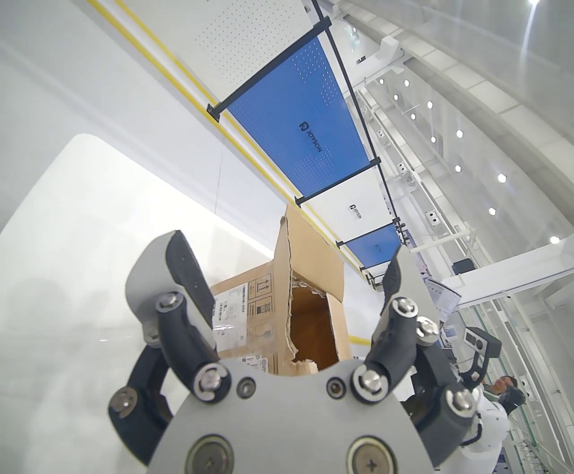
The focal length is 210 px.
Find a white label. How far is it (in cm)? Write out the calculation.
Location: (230, 310)
Edge pixels: (229, 349), (230, 290)
Size in the image = √((230 − 229)² + (349 − 290)²) = 59 px
True size ≈ 9.5 cm
Distance from the camera = focal length × true size ÷ size in the image = 210 × 9.5 ÷ 59 = 33.8 cm
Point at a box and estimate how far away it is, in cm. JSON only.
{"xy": [303, 288], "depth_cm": 47.5}
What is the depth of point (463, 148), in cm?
733.3
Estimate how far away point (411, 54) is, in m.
8.412
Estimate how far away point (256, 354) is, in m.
0.292
